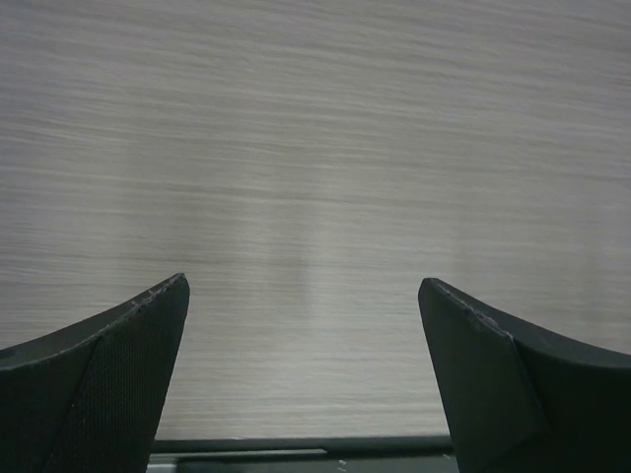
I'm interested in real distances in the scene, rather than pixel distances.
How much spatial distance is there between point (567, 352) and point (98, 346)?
0.100m

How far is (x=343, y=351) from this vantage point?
1.223 ft

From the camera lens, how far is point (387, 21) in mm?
402

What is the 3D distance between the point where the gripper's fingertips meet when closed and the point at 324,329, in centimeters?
23.3

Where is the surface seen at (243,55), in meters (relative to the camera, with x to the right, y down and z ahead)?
(-0.072, -0.178, 0.375)

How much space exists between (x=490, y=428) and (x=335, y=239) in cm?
28.7

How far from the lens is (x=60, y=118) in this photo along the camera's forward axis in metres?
0.345

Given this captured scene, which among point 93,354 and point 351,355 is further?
point 351,355

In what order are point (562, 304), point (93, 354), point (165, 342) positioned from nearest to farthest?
point (93, 354), point (165, 342), point (562, 304)

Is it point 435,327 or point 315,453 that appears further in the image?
point 315,453

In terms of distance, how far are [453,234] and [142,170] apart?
30.8cm

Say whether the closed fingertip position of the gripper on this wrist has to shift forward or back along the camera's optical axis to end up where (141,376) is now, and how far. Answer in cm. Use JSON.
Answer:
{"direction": "back", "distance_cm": 4.2}

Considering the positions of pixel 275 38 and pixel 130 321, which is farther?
pixel 275 38

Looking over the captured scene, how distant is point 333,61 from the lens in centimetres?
38.9

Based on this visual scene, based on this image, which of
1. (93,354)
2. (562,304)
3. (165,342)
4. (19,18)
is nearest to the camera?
(93,354)

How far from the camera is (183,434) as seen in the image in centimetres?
34.6

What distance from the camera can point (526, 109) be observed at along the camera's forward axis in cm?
42.1

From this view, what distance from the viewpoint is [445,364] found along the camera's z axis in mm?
126

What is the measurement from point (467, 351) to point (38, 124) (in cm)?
39.5

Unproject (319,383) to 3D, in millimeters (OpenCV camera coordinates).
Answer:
(3, 138, 368)

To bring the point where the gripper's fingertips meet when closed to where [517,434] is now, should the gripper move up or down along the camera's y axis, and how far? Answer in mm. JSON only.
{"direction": "down", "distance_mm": 24}

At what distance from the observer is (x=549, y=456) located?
7.4cm

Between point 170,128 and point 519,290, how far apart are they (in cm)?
38.6

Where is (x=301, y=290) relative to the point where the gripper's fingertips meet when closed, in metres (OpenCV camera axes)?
(-0.011, 0.031, 0.220)

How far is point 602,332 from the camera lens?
41.9 centimetres

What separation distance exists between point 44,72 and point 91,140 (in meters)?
0.073

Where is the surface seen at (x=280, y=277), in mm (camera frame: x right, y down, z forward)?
(-34, 37, 367)
